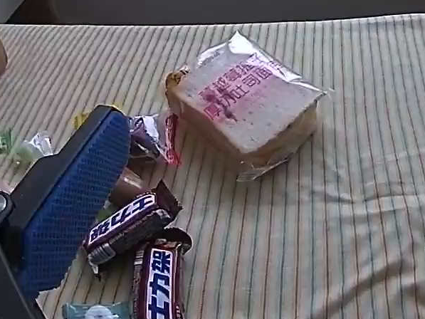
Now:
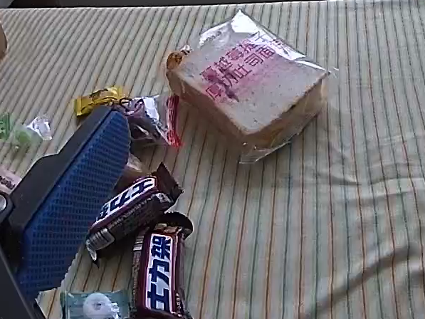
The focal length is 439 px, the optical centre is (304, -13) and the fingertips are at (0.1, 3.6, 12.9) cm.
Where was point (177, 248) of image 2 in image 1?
[176, 263]
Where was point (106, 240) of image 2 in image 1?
[107, 254]
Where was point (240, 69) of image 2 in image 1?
[238, 89]
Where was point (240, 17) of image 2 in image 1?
[238, 38]
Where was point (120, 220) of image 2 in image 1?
[121, 235]
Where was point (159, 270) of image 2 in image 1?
[159, 284]
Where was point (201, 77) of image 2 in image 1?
[199, 97]
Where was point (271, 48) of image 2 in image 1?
[268, 69]
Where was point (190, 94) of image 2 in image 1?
[189, 113]
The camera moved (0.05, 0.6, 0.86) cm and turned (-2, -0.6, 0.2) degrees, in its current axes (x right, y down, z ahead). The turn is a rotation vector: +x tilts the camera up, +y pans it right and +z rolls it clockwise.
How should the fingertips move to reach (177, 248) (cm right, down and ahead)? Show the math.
Same point in image 1: (176, 263)
Lens distortion: too large to triangulate
Depth: about 20.9 cm
Right of the camera: about -7.2 cm
Down from the camera: about 14.8 cm
Offset = (right, down, depth) - fingertips = (-7.2, 14.8, 20.9) - (0.1, 3.6, 12.9) = (-7.3, 11.2, 8.0) cm
Is that point where the fingertips would close? no
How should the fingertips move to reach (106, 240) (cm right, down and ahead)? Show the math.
Same point in image 1: (107, 254)
Lens distortion: too large to triangulate
Depth: about 20.6 cm
Right of the camera: about -11.5 cm
Down from the camera: about 14.8 cm
Offset = (right, down, depth) - fingertips = (-11.5, 14.8, 20.6) - (0.1, 3.6, 12.9) = (-11.6, 11.2, 7.7) cm
Is that point where the fingertips would close? no
